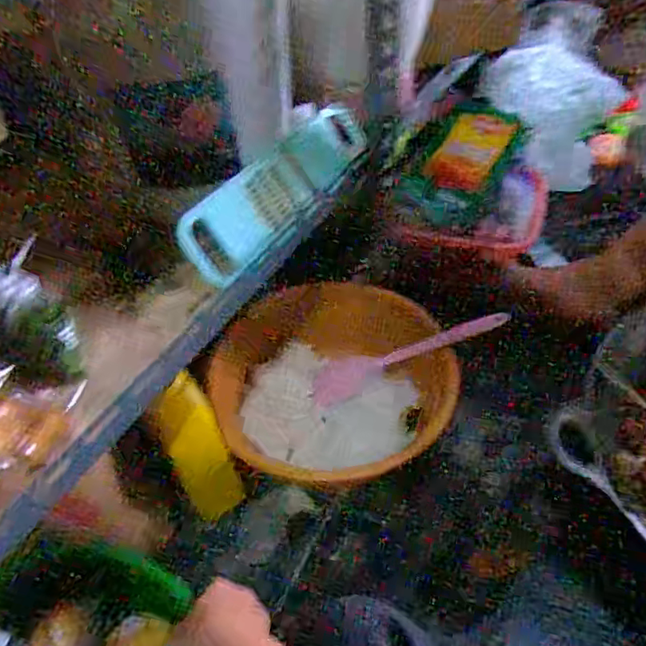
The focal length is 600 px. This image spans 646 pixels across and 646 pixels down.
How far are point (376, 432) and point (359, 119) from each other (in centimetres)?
37.3

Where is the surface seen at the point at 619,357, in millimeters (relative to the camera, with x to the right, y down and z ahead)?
(347, 41, 708)

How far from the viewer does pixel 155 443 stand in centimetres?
58.8

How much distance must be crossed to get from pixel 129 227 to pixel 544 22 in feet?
3.168

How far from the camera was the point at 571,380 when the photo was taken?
70.9 centimetres

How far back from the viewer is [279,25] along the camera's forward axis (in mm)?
566

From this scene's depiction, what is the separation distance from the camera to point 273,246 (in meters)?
0.625

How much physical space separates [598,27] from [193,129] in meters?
0.960

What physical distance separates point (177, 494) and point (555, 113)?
0.790m

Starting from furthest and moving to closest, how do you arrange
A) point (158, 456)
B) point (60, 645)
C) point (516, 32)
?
point (516, 32)
point (158, 456)
point (60, 645)

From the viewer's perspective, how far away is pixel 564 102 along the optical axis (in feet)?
3.108

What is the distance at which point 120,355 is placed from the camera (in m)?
0.548

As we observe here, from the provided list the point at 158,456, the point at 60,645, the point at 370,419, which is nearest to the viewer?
the point at 60,645

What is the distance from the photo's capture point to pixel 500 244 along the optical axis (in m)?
0.774

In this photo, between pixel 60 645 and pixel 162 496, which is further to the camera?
pixel 162 496

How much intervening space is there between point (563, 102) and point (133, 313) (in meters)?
0.756

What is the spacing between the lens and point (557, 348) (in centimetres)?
73.2

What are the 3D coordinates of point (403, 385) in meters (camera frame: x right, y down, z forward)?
(0.100, 0.078, 0.749)

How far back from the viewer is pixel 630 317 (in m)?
0.734

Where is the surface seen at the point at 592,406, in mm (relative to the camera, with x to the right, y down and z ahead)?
(305, 94, 683)

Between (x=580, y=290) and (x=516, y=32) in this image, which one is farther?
(x=516, y=32)

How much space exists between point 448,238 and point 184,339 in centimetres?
36.5

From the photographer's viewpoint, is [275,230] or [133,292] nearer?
[133,292]
